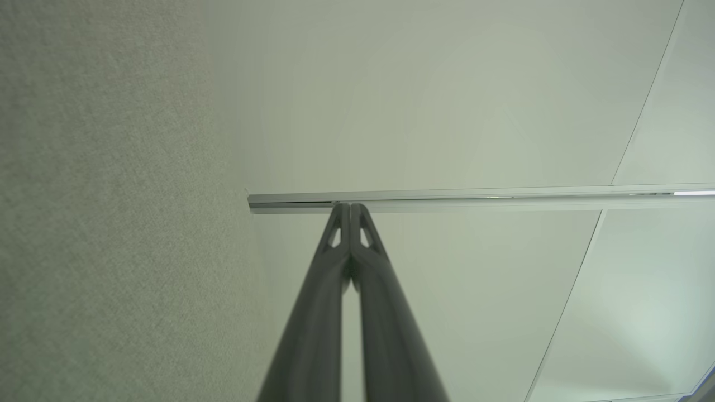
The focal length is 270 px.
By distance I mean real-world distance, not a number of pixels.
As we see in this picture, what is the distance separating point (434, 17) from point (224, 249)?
60.2cm

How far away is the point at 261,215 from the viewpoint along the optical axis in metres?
0.800

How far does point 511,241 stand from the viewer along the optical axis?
839 mm

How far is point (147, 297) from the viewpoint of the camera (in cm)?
19.9

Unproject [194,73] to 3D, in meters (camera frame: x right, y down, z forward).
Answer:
(-0.178, -0.126, 0.293)

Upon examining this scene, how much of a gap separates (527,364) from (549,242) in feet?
1.917

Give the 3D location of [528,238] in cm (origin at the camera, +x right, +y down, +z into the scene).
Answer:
(52.1, 15.1, 83.6)

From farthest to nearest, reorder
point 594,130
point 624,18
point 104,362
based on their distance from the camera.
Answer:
point 594,130, point 624,18, point 104,362

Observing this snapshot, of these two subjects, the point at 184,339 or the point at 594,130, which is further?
the point at 594,130

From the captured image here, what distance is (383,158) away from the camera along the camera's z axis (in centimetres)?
72.4

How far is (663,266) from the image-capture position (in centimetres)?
83.7

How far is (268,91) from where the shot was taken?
648 millimetres

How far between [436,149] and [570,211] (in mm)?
466

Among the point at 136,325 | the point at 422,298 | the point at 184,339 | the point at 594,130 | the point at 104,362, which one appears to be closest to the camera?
the point at 104,362

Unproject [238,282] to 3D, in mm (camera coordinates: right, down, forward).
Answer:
(-161, 124, 365)

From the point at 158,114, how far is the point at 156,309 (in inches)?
6.25

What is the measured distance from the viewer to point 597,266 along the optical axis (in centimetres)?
84.8

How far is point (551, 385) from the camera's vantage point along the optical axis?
109.8 centimetres

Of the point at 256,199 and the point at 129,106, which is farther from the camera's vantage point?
the point at 256,199

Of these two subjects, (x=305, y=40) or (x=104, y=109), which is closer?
(x=104, y=109)

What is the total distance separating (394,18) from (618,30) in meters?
0.504

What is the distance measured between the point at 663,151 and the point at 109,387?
3.711 feet

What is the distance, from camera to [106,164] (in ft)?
0.563
